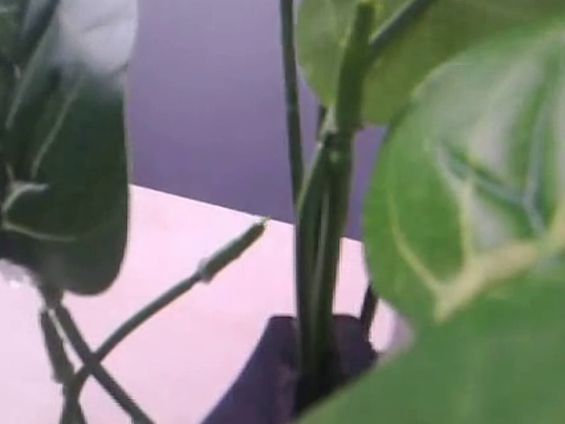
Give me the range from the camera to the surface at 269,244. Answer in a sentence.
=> The camera is separated from the surface at 269,244 by 56.5 centimetres.
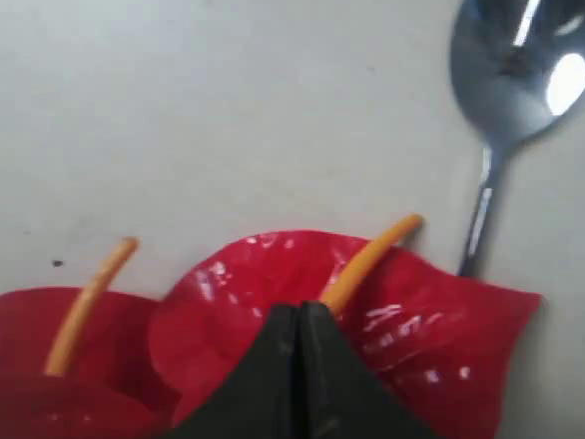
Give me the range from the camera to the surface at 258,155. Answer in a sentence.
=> The camera is separated from the surface at 258,155 by 15.2 centimetres.
